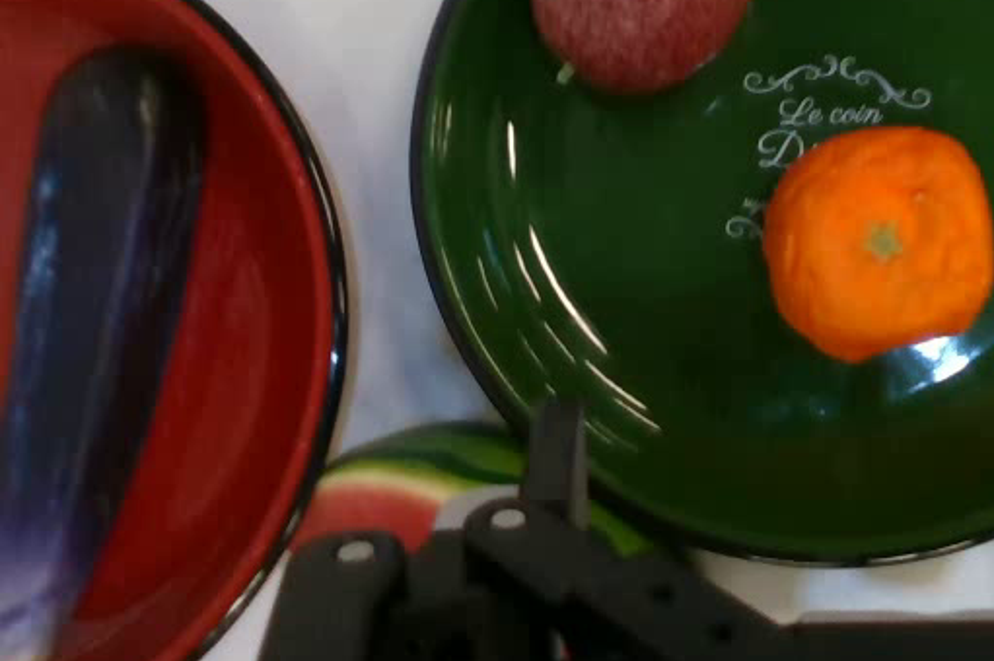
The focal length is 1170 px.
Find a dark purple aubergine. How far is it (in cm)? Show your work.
Pixel: (100, 298)
Edge pixels: (49, 649), (135, 48)
Size in the image = √((135 − 49)² + (649 − 48)²) = 607 px
True size ≈ 17.2 cm
Distance = focal length × true size / size in the image = 1170 × 17.2 / 607 = 33.2 cm
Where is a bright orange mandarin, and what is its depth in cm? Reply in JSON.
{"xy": [882, 242], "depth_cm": 29.2}
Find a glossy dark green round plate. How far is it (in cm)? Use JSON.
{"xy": [586, 319], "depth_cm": 34.7}
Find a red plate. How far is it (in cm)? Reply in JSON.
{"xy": [253, 395], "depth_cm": 35.4}
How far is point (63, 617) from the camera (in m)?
0.33
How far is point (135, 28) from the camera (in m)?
0.35
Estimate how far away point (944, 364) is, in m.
0.34
